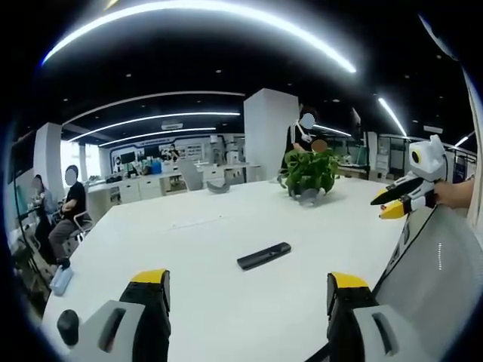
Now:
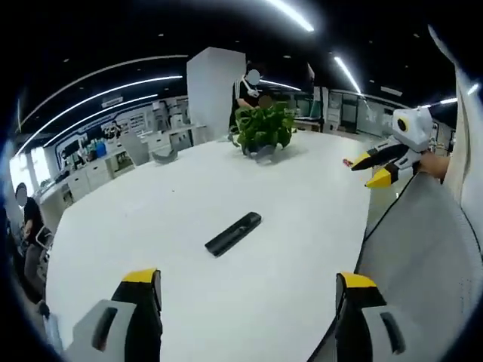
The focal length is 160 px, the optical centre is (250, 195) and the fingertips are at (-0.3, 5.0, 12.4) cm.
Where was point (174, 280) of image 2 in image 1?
[200, 285]
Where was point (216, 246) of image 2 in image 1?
[246, 262]
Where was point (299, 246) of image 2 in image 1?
[318, 274]
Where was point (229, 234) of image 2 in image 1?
[260, 256]
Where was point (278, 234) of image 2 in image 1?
[303, 263]
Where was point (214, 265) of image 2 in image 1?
[241, 278]
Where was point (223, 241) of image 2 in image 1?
[253, 260]
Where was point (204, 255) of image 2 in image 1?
[233, 269]
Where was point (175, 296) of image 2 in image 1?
[195, 299]
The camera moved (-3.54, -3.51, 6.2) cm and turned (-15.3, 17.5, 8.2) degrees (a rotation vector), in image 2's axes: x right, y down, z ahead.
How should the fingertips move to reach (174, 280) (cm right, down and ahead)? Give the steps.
Match in image 1: (200, 285)
Lens distortion: too large to triangulate
Depth ≈ 25.0 cm
Right of the camera ≈ -14.4 cm
Down from the camera ≈ 16.3 cm
Offset = (right, down, depth) − fingertips = (-14.4, 16.3, 25.0) − (-0.3, 5.0, 12.4) = (-14.1, 11.3, 12.6) cm
Is that point where the fingertips would close? no
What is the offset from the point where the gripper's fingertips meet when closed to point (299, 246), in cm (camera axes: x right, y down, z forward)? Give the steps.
Match in image 1: (318, 274)
Lens distortion: too large to triangulate
Depth ≈ 31.3 cm
Right of the camera ≈ 10.3 cm
Down from the camera ≈ 10.7 cm
Offset = (right, down, depth) − fingertips = (10.3, 10.7, 31.3) − (-0.3, 5.0, 12.4) = (10.6, 5.7, 18.9) cm
Is that point where the fingertips would close? no
